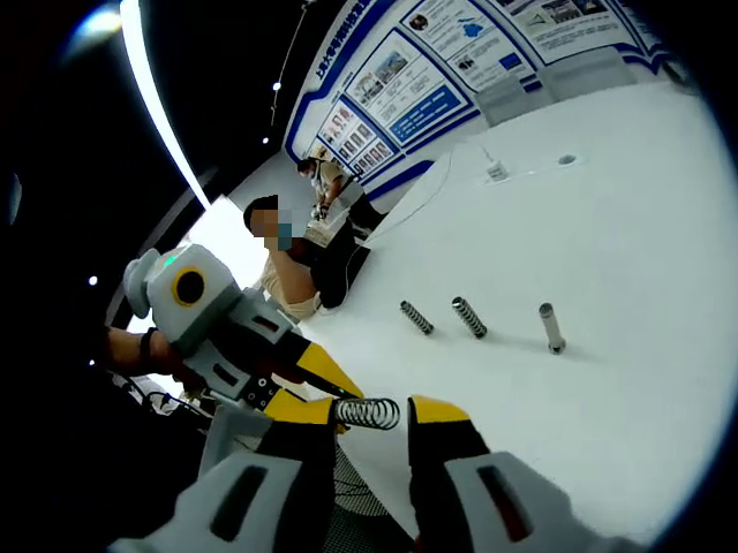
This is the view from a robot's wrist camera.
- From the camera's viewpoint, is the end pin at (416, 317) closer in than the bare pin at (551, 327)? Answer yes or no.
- No.
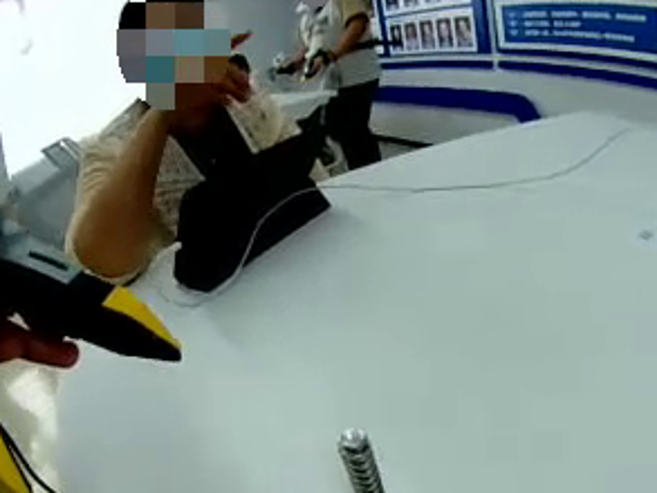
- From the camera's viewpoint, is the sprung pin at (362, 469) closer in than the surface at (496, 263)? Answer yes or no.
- Yes.
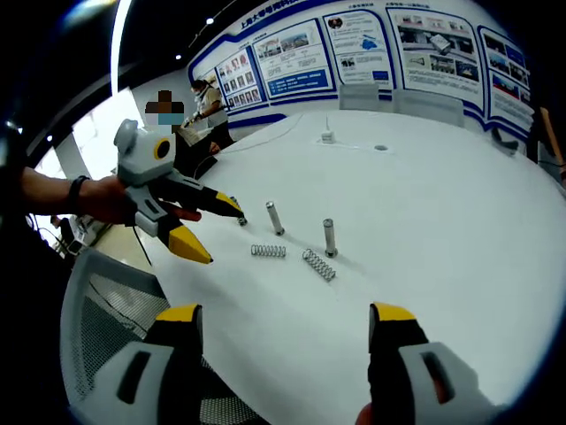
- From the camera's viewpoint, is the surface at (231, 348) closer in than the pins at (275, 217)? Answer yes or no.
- Yes.
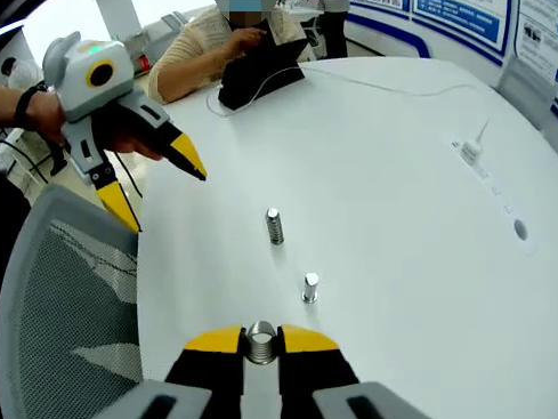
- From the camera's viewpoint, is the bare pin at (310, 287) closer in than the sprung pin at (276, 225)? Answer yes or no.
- Yes.
